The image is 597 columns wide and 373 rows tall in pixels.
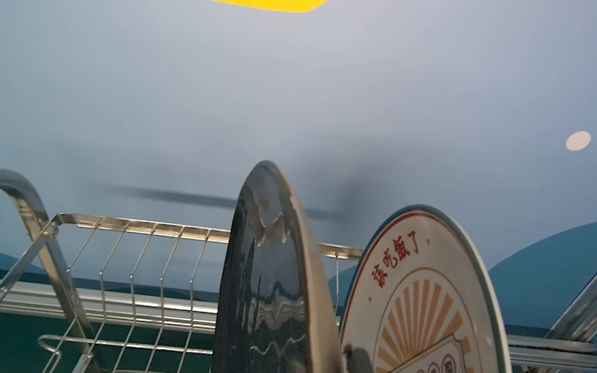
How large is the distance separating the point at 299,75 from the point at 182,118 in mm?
141

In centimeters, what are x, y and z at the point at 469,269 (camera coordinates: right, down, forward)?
(8.6, 3.8, 17.8)

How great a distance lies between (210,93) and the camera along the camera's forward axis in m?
0.393

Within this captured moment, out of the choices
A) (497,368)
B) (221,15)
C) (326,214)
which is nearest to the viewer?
(497,368)

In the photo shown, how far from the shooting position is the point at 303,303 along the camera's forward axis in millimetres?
99

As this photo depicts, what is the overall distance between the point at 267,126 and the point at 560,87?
31.7 cm

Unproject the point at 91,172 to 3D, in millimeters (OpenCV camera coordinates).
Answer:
(-259, -18, 464)

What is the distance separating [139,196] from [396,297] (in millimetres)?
361

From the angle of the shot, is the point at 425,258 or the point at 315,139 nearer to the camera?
the point at 425,258

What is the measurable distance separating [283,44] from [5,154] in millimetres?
366

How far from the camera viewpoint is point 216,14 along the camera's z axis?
343 millimetres

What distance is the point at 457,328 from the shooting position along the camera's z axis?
0.617ft

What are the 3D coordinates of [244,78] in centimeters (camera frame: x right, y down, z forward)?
(-5.6, -10.7, 38.1)

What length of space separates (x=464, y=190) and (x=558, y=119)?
0.412 feet

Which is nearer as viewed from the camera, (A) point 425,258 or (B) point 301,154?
(A) point 425,258

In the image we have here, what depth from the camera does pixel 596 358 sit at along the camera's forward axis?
0.549 m

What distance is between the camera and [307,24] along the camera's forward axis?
0.344 meters

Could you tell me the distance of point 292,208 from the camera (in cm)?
12.5

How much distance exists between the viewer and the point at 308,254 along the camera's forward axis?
10.9cm

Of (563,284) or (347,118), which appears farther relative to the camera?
(563,284)

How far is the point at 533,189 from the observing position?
449 millimetres

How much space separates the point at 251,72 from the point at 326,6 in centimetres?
9.8

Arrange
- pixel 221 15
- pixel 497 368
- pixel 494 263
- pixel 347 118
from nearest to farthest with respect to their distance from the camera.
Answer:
pixel 497 368
pixel 221 15
pixel 347 118
pixel 494 263
